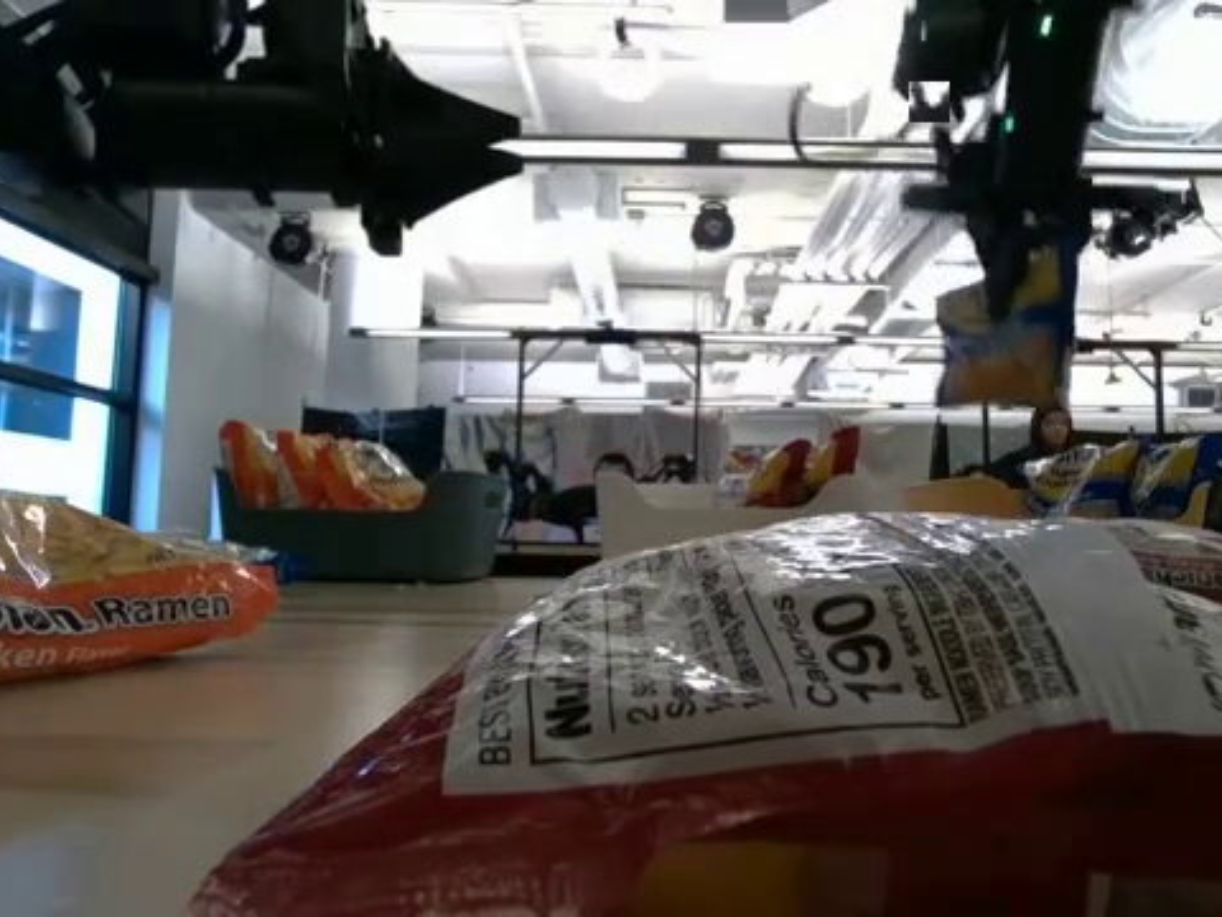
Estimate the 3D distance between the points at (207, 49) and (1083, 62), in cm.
52.1
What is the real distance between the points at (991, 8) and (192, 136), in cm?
49.7
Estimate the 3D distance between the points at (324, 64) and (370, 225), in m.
0.148
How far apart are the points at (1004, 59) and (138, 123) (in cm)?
53.7
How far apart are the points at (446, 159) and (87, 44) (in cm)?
17.7
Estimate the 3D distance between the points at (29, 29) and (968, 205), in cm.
52.2
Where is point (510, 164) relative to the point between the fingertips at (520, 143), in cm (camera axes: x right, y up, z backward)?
-0.8, -0.7, -1.2
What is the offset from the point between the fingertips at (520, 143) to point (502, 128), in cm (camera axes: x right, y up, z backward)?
-0.6, 0.0, 2.2
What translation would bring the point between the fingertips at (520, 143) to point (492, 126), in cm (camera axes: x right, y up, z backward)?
-1.1, 0.0, 2.5
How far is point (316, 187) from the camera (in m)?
0.454
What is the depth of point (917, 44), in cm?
57.9
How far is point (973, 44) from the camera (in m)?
0.557
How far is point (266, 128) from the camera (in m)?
0.426
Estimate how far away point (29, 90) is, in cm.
39.3
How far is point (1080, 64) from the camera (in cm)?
52.9
